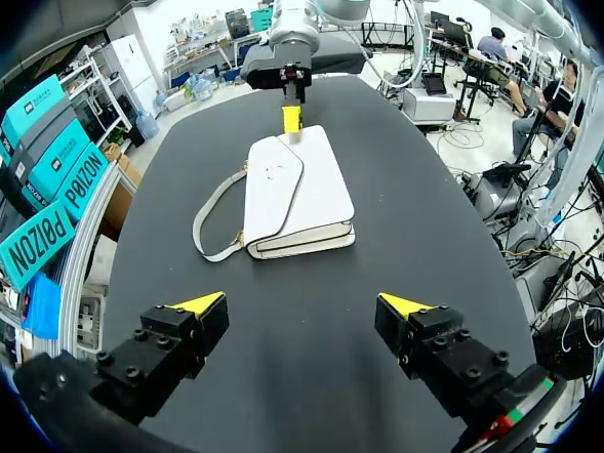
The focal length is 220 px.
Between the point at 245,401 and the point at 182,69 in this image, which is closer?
the point at 245,401

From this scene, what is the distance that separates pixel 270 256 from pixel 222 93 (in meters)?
3.714

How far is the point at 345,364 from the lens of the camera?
19.6cm

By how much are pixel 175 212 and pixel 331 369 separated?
14.46 inches

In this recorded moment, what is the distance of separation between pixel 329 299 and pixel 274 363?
0.324 ft

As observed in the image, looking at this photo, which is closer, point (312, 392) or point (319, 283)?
point (312, 392)

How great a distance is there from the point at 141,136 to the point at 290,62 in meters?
3.643

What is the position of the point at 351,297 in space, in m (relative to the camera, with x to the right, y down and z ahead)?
(0.057, 0.083, 0.238)

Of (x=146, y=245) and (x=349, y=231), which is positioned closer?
(x=349, y=231)

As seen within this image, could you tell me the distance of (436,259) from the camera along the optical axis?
240 mm

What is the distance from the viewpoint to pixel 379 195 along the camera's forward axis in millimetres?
309

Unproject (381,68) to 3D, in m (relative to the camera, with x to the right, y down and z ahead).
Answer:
(1.254, -2.463, 2.550)

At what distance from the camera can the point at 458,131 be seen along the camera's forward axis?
152.7cm

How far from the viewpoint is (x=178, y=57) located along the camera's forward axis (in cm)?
289.9

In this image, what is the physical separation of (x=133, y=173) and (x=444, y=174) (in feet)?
4.140

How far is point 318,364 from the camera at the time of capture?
201 millimetres

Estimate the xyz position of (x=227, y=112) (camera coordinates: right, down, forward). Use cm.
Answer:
(-23.0, -35.0, 57.2)

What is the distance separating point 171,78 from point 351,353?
509.6 cm

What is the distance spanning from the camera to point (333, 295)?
242mm

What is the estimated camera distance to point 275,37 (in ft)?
0.937

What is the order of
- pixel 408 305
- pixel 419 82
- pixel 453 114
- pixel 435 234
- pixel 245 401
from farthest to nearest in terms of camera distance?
1. pixel 453 114
2. pixel 419 82
3. pixel 435 234
4. pixel 245 401
5. pixel 408 305

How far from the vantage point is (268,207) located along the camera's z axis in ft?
0.853

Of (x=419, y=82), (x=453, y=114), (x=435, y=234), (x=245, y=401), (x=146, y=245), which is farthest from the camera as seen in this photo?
(x=453, y=114)
